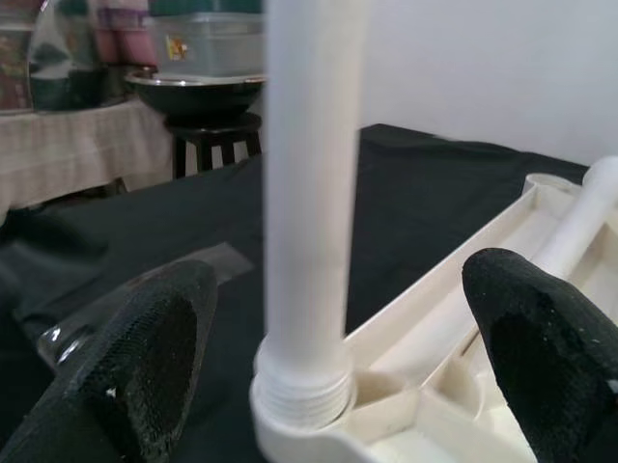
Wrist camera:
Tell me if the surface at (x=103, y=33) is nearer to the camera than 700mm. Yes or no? no
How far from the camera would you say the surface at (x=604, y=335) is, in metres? 0.063
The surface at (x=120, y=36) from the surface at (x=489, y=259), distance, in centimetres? 123.4
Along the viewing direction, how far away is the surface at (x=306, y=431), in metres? 0.182
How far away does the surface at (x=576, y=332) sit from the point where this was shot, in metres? 0.064
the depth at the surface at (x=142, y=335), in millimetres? 66
